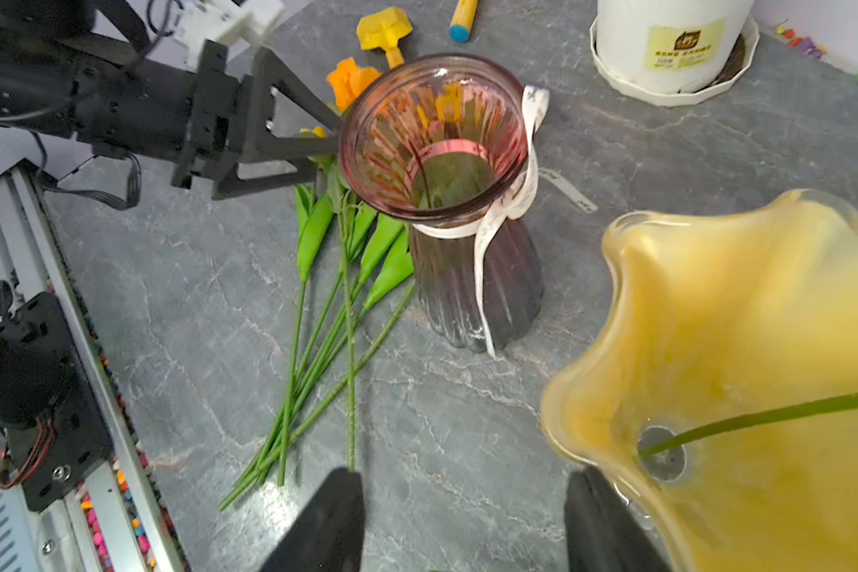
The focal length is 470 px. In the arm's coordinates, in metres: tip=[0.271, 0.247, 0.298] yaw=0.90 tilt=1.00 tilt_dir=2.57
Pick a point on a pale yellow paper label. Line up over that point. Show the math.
Pale yellow paper label: at (679, 48)
Going straight down, the gripper lands at: (518, 520)
Offset right in the image ≈ 0.165 m
Offset up in the image ≈ 0.344 m
Image right, in the arm's axes = (cos(yaw), sin(yaw)) = (cos(0.90), sin(0.90)) = (0.622, 0.783)
Image up, in the arm's axes = (-sin(yaw), cos(yaw)) = (-0.783, 0.622)
Move = offset right · image right + offset up · image up = 0.165 · (0.622, 0.783) + 0.344 · (-0.783, 0.622) = (-0.167, 0.343) m
Goal = tip + move = (0.271, 0.247) + (-0.167, 0.343) = (0.104, 0.590) m
Length of the move = √((-0.167)² + 0.343²) = 0.381 m
Lined up before moving (within 0.02 m)? 0.381 ≥ 0.02, so no
